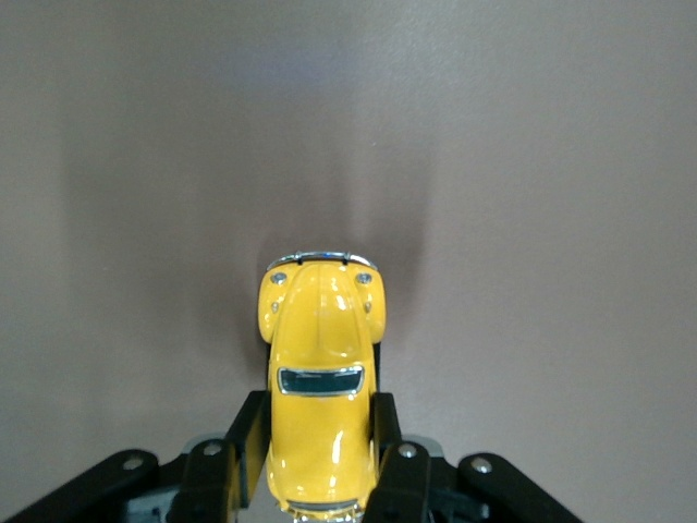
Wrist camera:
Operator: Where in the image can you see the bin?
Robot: no bin in this image
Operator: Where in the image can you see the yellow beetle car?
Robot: 318,387
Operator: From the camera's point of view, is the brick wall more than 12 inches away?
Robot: not visible
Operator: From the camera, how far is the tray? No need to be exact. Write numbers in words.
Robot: no tray in this image
